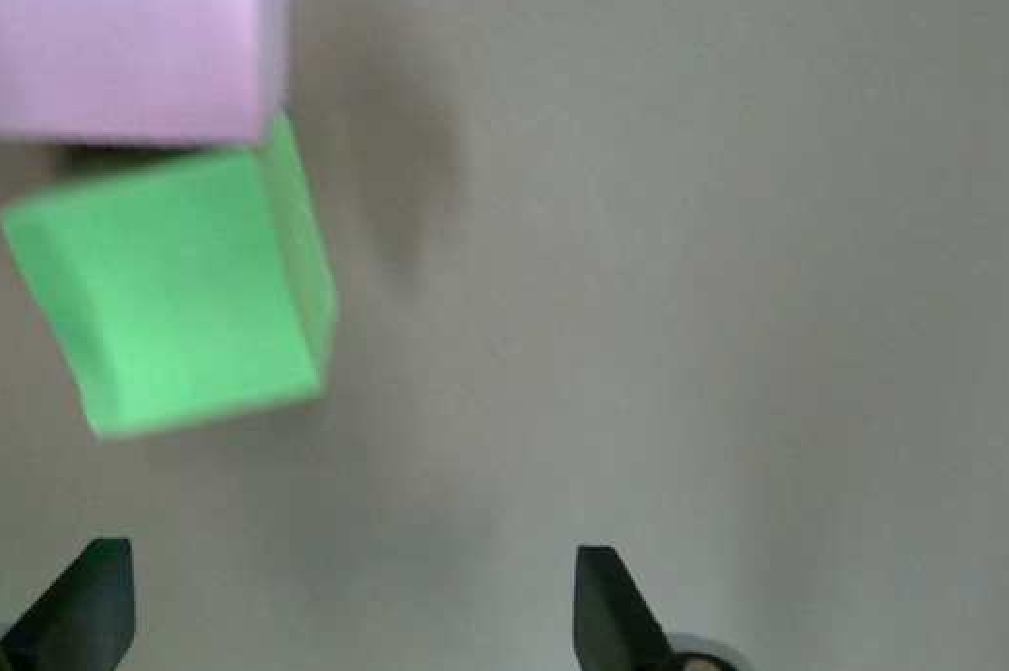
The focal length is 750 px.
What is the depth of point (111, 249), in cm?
16.8
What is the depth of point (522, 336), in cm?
24.6
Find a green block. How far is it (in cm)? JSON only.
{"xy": [179, 280], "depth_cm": 17.1}
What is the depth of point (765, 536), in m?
0.283
